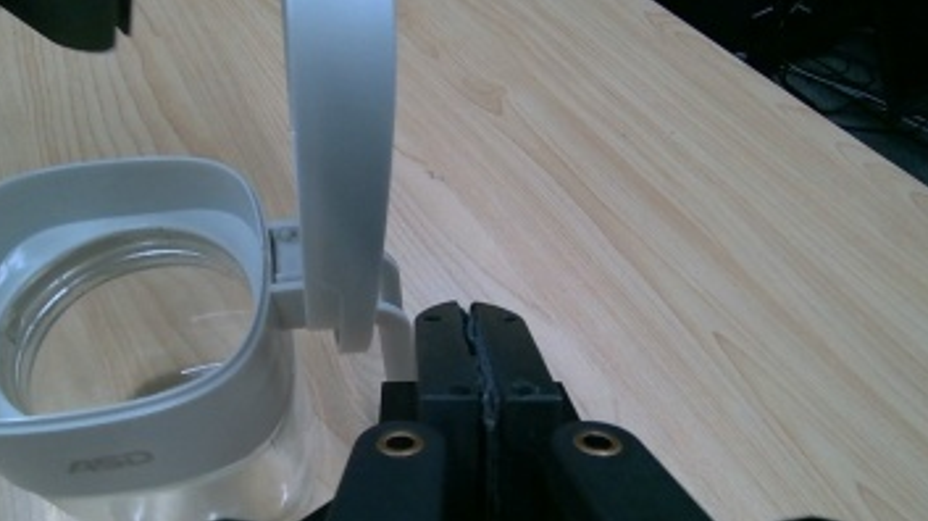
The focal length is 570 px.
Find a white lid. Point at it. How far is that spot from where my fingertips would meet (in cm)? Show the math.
Where the fingertips would meet: pixel (462, 343), depth ≈ 11.2 cm
White lid: pixel (335, 127), depth ≈ 6.8 cm
Forward = object depth − fingertip depth = 6.8 − 11.2 = -4.4 cm
Right of the fingertips ≈ -1.9 cm
Down from the fingertips ≈ -2.8 cm
Total distance = √(forward² + right² + down²) = √((-4.4)² + (-1.9)² + (-2.8)²) = 5.6 cm
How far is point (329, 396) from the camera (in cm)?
22.7
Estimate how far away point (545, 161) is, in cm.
31.5
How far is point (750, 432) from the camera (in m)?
0.226
